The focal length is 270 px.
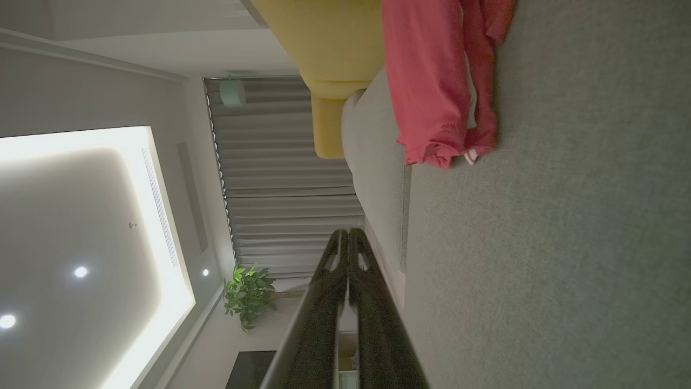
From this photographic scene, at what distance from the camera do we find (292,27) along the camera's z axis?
0.583m

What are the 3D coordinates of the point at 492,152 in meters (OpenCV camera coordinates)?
(0.099, -0.043, 0.178)

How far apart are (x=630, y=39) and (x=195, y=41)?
2.207 metres

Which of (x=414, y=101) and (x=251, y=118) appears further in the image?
(x=251, y=118)

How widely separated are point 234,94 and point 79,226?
1842 mm

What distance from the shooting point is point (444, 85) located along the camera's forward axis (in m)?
0.174

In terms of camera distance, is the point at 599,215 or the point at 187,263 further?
the point at 187,263

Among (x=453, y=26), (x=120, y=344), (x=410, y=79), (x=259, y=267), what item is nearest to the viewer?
(x=453, y=26)

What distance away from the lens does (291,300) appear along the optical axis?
3.752 m

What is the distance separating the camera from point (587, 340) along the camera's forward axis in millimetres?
116

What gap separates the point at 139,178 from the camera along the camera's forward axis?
273.2 centimetres

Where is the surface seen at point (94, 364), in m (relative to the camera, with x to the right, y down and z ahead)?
(-2.139, 1.266, 2.145)

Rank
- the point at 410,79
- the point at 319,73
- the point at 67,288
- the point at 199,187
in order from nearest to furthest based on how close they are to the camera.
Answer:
the point at 410,79, the point at 319,73, the point at 67,288, the point at 199,187

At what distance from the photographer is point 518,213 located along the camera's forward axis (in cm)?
15.6

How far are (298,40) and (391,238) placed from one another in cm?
56.2

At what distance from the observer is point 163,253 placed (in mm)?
3117

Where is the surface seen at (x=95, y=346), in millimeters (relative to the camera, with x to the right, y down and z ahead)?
(-2150, 1120, 2177)

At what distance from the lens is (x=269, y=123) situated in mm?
3472

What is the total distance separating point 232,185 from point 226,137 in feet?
2.152

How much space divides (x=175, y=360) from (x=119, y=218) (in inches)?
63.18

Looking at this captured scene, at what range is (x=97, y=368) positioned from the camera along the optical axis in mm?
2181

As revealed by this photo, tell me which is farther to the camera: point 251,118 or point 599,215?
point 251,118

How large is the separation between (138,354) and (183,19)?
291.6cm
